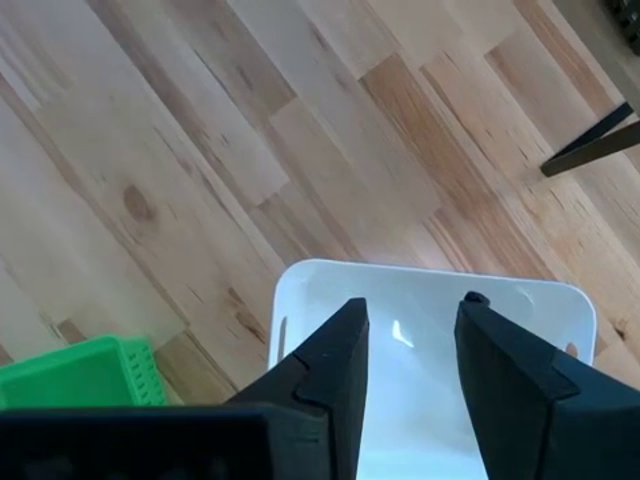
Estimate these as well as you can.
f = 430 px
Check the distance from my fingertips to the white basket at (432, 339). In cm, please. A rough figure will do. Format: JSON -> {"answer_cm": 24}
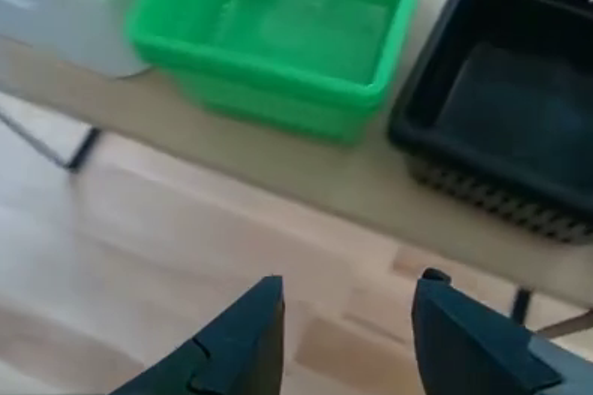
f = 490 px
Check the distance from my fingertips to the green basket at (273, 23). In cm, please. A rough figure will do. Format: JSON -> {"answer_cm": 22}
